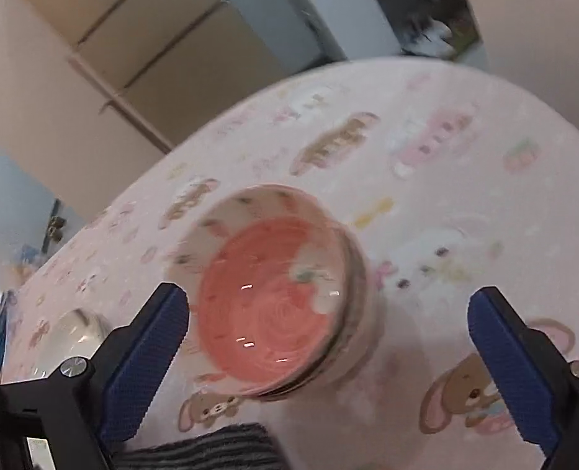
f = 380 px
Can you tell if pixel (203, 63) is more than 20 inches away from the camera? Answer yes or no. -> yes
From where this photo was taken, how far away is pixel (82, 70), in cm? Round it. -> Close to 147 centimetres.
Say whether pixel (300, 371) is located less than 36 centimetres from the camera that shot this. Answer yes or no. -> yes
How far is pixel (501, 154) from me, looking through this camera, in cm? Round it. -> It's roughly 27 centimetres from the lens.
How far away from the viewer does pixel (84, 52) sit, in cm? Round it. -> Around 108 centimetres.
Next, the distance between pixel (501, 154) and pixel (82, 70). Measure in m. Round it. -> The distance is about 1.79 metres.
